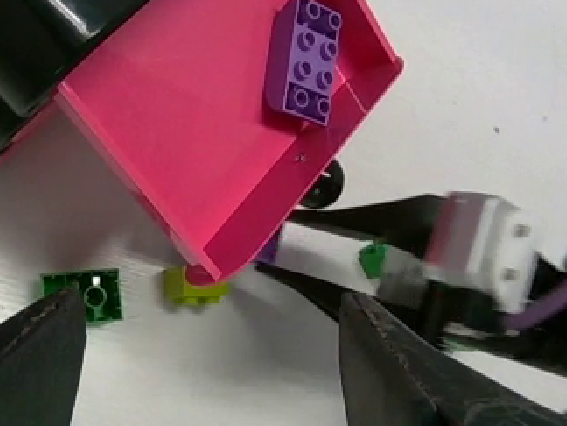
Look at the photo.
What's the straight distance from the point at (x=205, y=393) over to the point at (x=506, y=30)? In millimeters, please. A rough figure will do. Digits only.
458
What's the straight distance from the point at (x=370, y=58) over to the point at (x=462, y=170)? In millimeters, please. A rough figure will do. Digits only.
256
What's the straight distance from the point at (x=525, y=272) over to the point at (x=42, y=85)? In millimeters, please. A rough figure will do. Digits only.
214
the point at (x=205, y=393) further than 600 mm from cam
No
